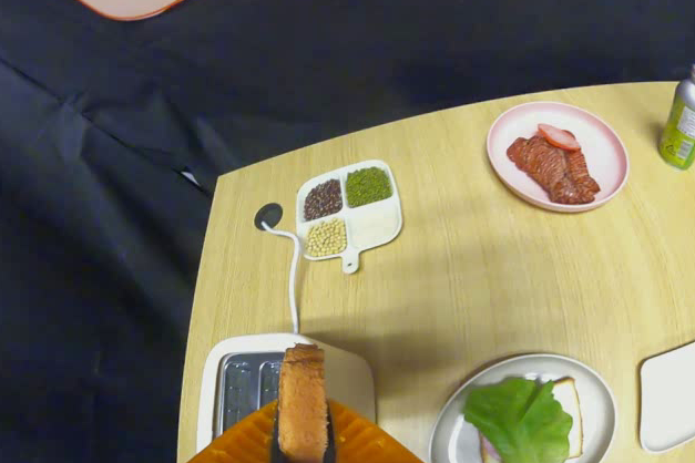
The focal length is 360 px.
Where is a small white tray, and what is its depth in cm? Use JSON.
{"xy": [376, 218], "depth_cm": 49.8}
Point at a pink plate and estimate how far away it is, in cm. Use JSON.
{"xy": [607, 160], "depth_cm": 35.9}
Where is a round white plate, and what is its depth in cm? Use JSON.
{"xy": [455, 451], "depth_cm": 31.2}
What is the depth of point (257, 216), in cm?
64.3
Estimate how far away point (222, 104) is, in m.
0.759
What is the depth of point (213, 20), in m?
0.505
